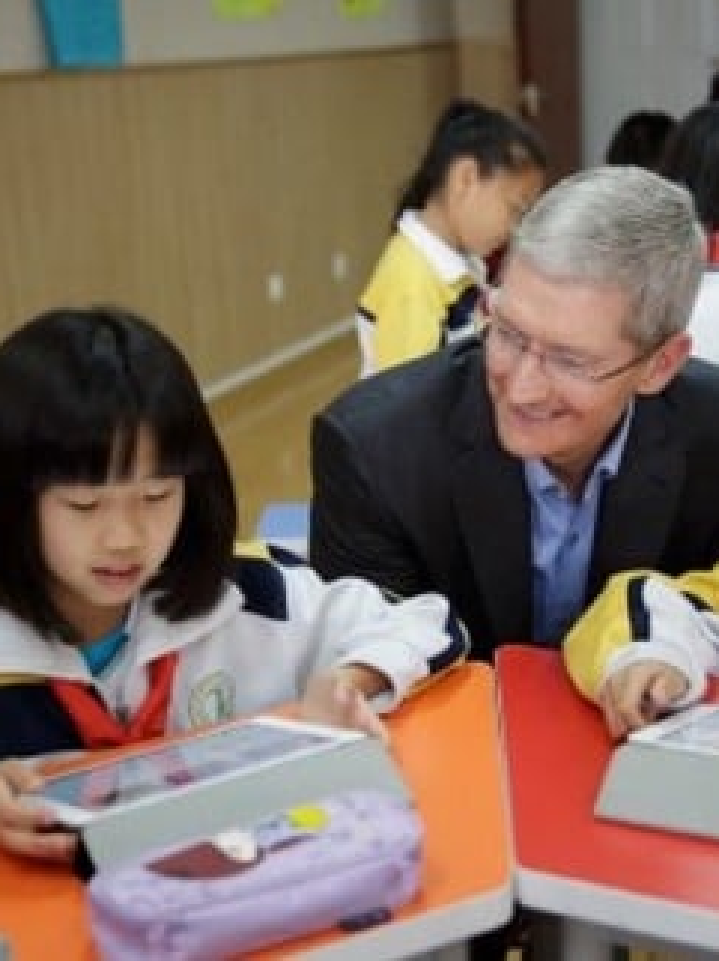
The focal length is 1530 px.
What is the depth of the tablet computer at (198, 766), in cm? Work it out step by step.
Endpoints: (57, 821), (351, 730)
Actual size ≈ 28.6 cm
Size in pixels = √((351 - 57)² + (821 - 730)²) = 308 px
Distance from the camera = focal length · actual size / size in pixels = 1530 · 28.6 / 308 = 142.1 cm
